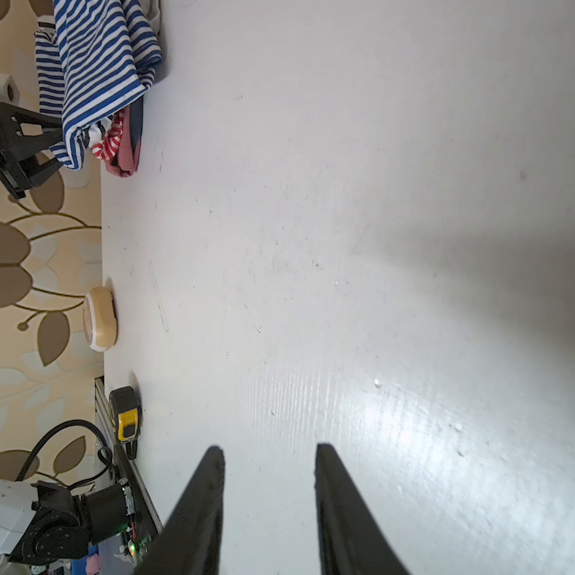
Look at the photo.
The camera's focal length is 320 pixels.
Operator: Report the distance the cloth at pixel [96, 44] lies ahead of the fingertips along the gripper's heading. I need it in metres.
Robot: Still 0.341 m.
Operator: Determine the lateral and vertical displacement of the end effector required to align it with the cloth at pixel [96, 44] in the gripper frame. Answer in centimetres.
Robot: Move the gripper 17.6 cm to the left and 14.6 cm up.
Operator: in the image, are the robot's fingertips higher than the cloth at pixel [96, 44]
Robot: No.
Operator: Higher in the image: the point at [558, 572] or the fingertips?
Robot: In the image, the fingertips appear higher than the point at [558, 572].
